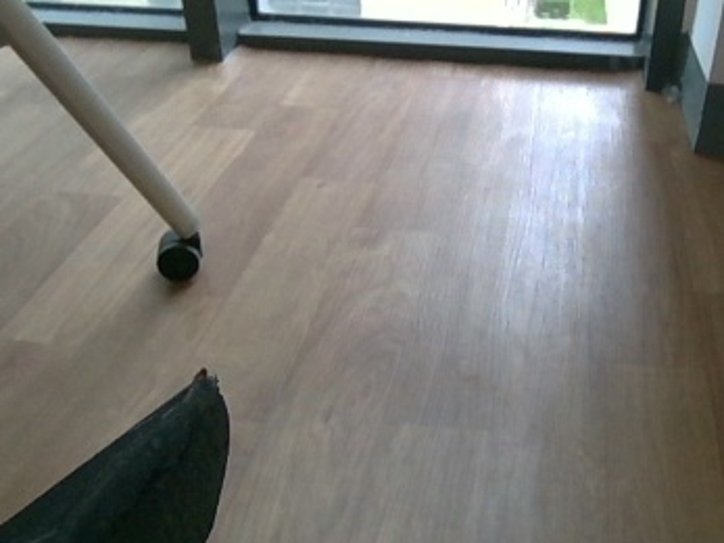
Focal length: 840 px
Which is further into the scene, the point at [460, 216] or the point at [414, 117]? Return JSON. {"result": "point at [414, 117]"}
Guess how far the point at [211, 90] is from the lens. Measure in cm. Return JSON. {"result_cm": 145.6}
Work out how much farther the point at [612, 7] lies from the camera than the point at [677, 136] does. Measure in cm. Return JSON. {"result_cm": 44.7}
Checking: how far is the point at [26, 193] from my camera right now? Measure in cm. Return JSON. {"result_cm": 118.1}
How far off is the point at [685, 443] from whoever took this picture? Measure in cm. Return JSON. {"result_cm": 70.7}
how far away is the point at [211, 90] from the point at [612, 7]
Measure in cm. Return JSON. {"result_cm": 82.1}
